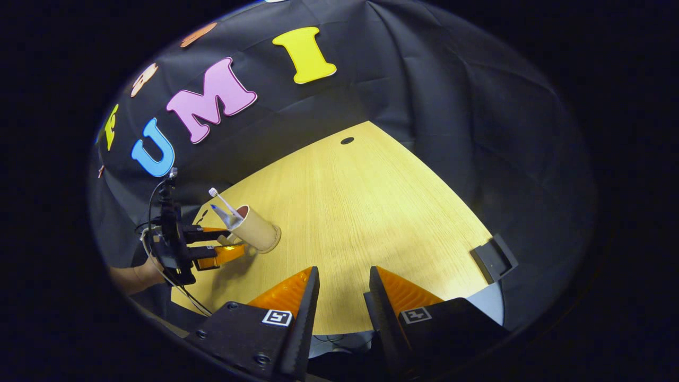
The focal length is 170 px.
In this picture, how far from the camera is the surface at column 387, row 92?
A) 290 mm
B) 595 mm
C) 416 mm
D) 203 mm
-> B
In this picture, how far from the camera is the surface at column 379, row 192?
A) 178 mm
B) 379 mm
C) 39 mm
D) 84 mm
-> B
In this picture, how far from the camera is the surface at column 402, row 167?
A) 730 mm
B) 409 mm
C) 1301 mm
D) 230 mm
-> B
